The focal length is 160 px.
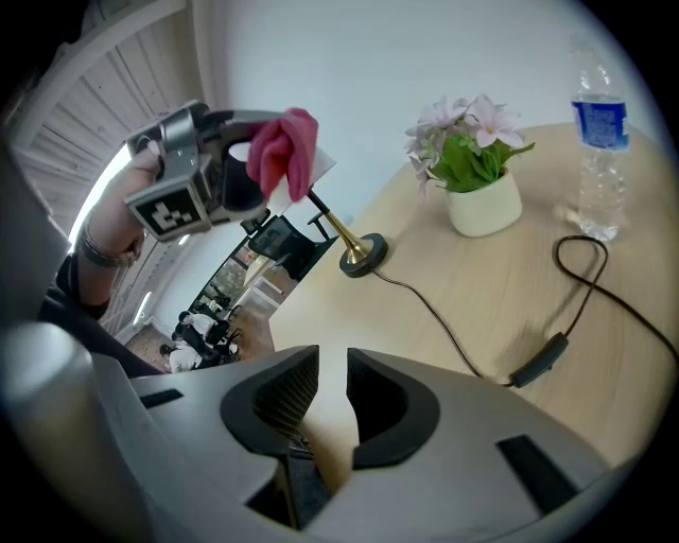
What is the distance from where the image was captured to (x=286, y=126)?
0.093m

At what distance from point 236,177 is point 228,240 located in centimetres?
408.8

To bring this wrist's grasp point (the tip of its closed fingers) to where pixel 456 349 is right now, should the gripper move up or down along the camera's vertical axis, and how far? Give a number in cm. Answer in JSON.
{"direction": "down", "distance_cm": 3.9}

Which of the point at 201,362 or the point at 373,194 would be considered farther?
the point at 201,362

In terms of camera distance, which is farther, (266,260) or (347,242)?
(266,260)

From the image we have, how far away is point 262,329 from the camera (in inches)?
92.17

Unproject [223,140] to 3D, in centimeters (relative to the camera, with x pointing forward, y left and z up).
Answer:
(10.7, 10.7, 12.1)

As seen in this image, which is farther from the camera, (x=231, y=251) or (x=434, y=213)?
(x=231, y=251)

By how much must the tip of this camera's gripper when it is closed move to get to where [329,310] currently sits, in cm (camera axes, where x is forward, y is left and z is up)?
(25.0, 1.1, -4.1)

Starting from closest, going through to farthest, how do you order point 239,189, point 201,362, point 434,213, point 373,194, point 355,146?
point 239,189 → point 434,213 → point 355,146 → point 373,194 → point 201,362

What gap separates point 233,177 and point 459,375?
0.224 metres

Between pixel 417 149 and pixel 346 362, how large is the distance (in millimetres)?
348

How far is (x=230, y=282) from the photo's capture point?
3.491m

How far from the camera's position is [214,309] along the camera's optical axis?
334.3 centimetres

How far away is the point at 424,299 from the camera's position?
8.61 inches

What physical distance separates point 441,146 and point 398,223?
26.1 cm

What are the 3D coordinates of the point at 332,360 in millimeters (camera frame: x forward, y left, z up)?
(254, 8, -157)

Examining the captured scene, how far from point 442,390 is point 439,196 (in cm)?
44.4

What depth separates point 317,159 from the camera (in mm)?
239

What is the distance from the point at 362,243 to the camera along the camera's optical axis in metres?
0.372

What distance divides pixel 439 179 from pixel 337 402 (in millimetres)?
370

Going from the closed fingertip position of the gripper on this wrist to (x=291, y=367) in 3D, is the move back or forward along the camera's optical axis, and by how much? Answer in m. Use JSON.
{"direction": "back", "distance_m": 0.031}

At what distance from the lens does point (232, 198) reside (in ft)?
0.425

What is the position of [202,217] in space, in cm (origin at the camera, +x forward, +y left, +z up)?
(11.3, 11.9, 4.5)

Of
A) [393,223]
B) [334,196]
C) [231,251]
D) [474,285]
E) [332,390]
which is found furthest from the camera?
[231,251]

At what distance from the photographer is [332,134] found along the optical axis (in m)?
0.881

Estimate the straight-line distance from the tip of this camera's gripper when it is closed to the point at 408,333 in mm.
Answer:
147
